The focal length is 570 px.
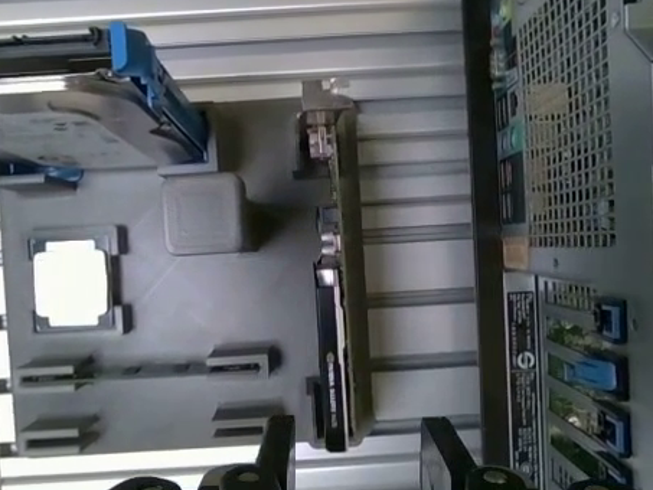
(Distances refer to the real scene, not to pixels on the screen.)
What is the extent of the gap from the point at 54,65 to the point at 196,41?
167mm

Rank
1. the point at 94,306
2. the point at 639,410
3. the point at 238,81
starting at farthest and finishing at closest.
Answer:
the point at 238,81 → the point at 94,306 → the point at 639,410

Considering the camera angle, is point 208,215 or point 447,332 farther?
point 447,332

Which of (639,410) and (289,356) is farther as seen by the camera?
(289,356)

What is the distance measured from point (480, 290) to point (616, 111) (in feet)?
0.49

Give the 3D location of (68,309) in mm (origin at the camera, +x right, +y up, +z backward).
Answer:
(-148, -37, -324)

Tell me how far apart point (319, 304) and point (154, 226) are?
0.417 ft

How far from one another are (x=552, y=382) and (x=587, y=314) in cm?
10.2

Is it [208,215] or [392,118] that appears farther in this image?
[392,118]

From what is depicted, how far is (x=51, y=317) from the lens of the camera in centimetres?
32.3

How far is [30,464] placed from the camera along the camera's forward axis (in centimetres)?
34.5

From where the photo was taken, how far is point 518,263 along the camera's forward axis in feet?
1.00

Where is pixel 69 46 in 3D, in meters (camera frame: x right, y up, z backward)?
(-0.087, 0.067, -0.192)

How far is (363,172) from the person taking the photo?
1.144 ft

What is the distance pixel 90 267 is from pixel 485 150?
236 millimetres

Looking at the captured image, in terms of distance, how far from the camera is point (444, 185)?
13.73 inches

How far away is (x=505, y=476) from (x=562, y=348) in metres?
0.21

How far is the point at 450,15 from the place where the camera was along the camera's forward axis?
34.8 cm

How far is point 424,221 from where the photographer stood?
34.9 centimetres

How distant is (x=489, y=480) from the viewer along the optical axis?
0.354 ft

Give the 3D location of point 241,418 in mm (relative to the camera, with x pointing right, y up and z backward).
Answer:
(-48, -99, -321)

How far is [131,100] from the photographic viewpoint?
8.33 inches

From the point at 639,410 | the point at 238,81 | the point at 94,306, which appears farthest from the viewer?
the point at 238,81
